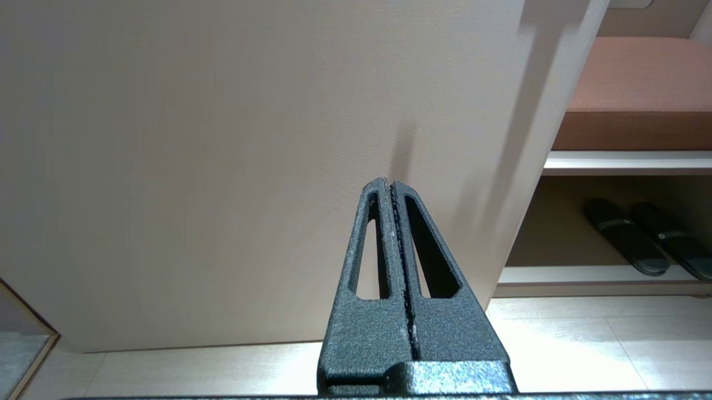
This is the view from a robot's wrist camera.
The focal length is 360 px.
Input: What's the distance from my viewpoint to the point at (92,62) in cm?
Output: The range from the camera to the point at (92,62) is 41.3 centimetres.
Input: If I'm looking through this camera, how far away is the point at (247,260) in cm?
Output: The depth of the point at (247,260) is 64.9 centimetres.
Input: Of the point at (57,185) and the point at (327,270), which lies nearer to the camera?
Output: Of the point at (57,185) and the point at (327,270), the one in front from the camera's view is the point at (57,185).
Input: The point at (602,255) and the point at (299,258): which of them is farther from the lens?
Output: Of the two, the point at (602,255) and the point at (299,258), the farther is the point at (602,255).
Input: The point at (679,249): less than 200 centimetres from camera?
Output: Yes.
